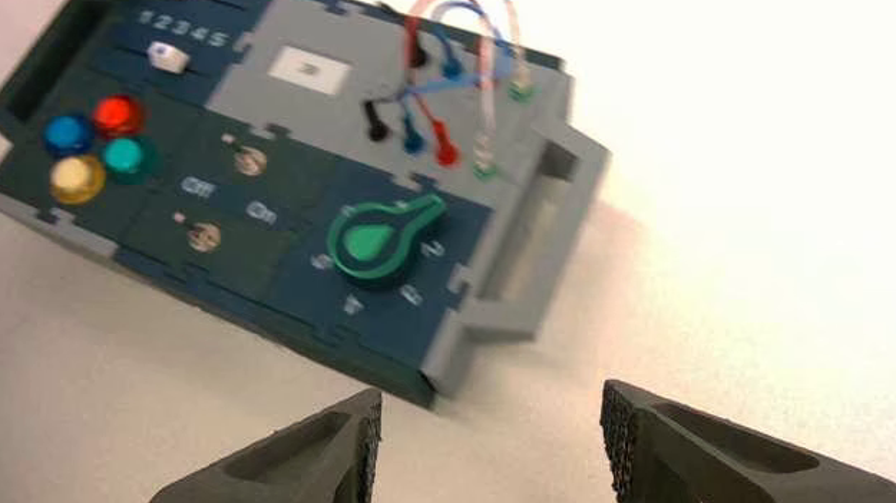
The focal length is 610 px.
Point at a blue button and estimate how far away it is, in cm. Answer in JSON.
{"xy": [66, 133], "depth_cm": 37.6}
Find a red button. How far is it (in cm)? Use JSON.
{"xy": [118, 112], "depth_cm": 37.7}
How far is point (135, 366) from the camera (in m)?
0.425
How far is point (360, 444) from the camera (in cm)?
11.9
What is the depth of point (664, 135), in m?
0.437
